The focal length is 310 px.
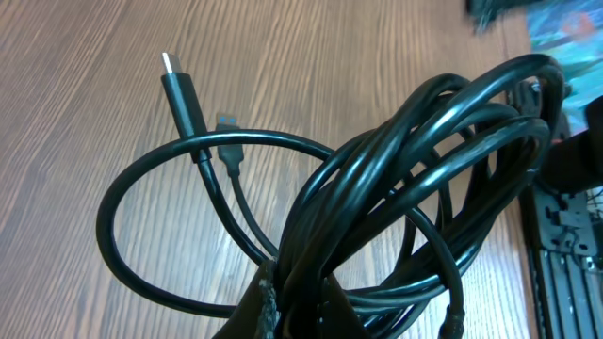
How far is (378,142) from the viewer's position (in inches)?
3.16

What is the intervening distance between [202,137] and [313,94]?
0.329m

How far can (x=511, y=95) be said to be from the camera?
0.450 metres

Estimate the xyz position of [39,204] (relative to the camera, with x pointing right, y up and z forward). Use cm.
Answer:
(-28.1, -3.7, 32.4)

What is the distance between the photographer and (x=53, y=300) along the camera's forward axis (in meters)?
0.295

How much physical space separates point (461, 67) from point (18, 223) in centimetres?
60.1

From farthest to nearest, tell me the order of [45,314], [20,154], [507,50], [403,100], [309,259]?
[507,50] → [403,100] → [20,154] → [45,314] → [309,259]

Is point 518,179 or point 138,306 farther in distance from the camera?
point 138,306

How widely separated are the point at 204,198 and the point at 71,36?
0.958ft

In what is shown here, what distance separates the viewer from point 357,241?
0.271ft

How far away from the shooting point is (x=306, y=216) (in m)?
0.094

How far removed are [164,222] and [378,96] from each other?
0.318m

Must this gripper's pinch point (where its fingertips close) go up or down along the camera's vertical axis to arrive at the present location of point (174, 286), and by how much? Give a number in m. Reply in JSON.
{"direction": "down", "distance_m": 0.086}

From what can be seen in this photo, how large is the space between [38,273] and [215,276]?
173mm

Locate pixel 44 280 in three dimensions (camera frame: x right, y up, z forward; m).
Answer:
(-0.255, -0.109, 0.300)

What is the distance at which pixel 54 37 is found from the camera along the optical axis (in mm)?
398

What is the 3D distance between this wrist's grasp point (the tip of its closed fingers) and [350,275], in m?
0.263

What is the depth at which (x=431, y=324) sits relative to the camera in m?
0.332

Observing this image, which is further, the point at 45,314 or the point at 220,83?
the point at 220,83

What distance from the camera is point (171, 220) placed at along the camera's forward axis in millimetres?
335

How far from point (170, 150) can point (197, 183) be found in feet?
0.856

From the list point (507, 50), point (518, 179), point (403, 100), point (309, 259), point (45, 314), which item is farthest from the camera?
point (507, 50)

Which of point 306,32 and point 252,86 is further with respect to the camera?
point 306,32

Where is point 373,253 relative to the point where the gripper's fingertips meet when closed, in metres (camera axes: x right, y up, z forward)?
(0.082, -0.062, 0.255)

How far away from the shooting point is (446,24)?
19.61 inches

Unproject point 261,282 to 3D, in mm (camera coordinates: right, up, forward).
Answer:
(-10, -28, 77)

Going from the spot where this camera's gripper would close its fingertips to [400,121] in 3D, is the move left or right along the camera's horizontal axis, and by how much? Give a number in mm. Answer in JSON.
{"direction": "right", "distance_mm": 27}
